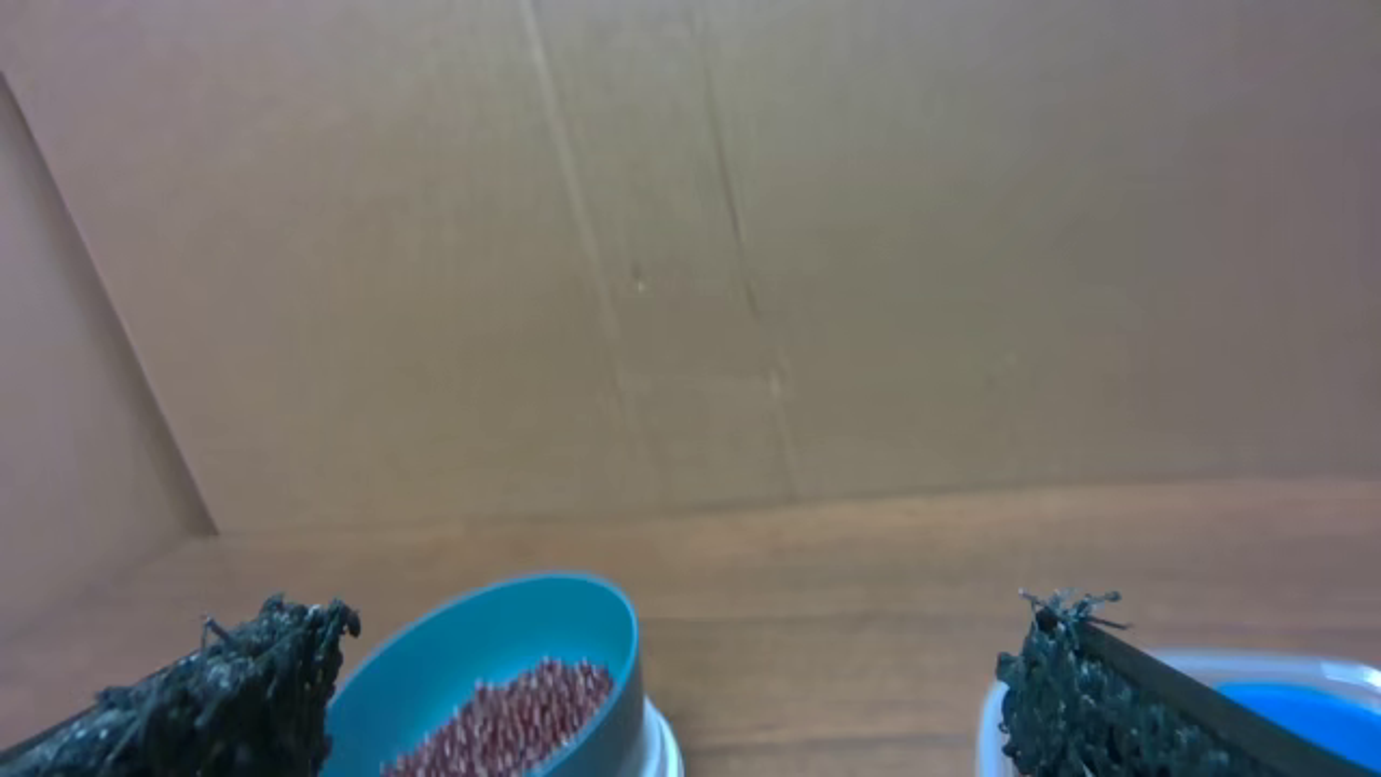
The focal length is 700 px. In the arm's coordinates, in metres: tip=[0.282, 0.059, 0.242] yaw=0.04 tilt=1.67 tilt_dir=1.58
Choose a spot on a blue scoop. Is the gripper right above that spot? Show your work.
Blue scoop: at (1321, 715)
Spot straight below the gripper: below the picture
Error right in the picture ≈ 0.190 m
Error up in the picture ≈ 0.122 m
Picture right, in the arm's axes = (cos(yaw), sin(yaw)) = (cos(0.04), sin(0.04)) = (0.999, 0.040)
Picture up, in the arm's axes = (-sin(yaw), cos(yaw)) = (-0.040, 0.999)
Move = error right × picture right + error up × picture up = 0.190 × (0.999, 0.040) + 0.122 × (-0.040, 0.999) = (0.185, 0.129) m
Target = tip + move = (0.282, 0.059) + (0.185, 0.129) = (0.467, 0.188) m
Distance to move = √(0.185² + 0.129²) = 0.226 m
Lined up (within 0.02 m)? 0.226 ≥ 0.02, so no
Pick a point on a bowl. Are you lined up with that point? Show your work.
Bowl: at (557, 616)
Spot straight below the gripper: below the picture
Error right in the picture ≈ -0.124 m
Error up in the picture ≈ 0.273 m
Picture right, in the arm's axes = (cos(yaw), sin(yaw)) = (cos(0.04), sin(0.04)) = (0.999, 0.040)
Picture up, in the arm's axes = (-sin(yaw), cos(yaw)) = (-0.040, 0.999)
Move = error right × picture right + error up × picture up = -0.124 × (0.999, 0.040) + 0.273 × (-0.040, 0.999) = (-0.135, 0.268) m
Target = tip + move = (0.282, 0.059) + (-0.135, 0.268) = (0.147, 0.327) m
Distance to move = √((-0.135)² + 0.268²) = 0.300 m
Lined up (within 0.02 m)? 0.300 ≥ 0.02, so no
